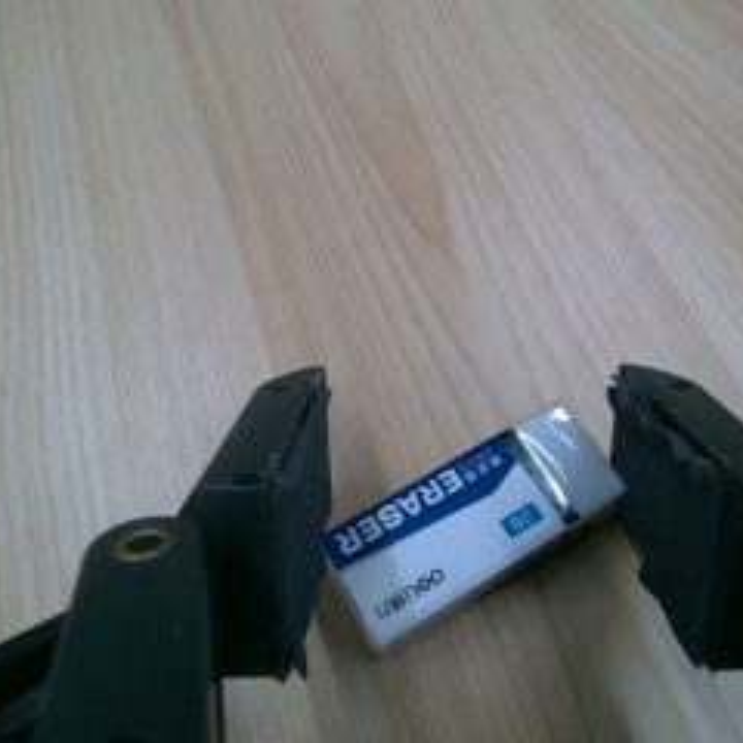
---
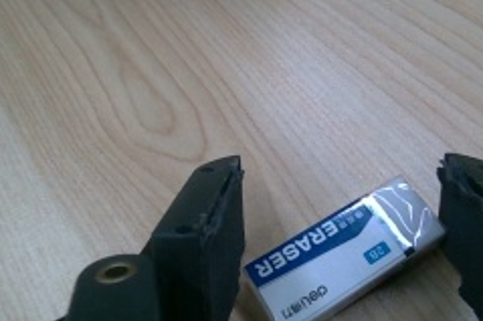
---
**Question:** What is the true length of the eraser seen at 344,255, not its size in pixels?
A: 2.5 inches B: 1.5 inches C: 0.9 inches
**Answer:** B: 1.5 inches

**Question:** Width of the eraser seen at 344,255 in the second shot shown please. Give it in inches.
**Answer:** 0.6 inches

